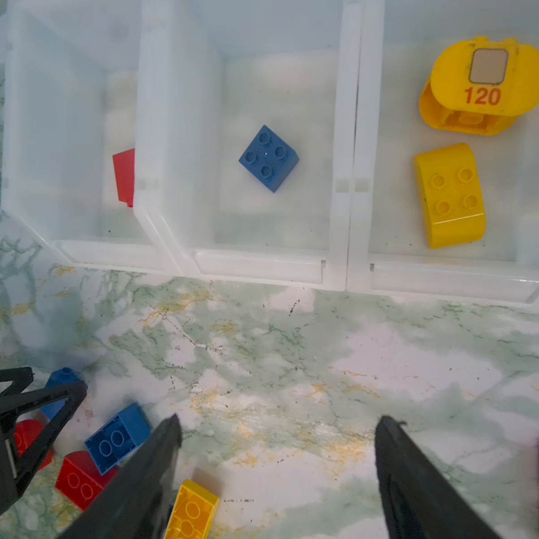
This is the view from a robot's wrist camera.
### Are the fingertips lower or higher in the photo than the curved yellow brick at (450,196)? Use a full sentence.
In the photo, the fingertips appear lower than the curved yellow brick at (450,196).

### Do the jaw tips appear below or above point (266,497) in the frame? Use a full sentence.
In the frame, the jaw tips are above point (266,497).

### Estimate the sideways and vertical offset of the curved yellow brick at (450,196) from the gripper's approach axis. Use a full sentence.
To center the curved yellow brick at (450,196) on the tool axis, the gripper moves 4.5 inches to the right and 1.4 inches up.

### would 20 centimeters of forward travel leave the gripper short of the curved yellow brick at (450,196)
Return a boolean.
False

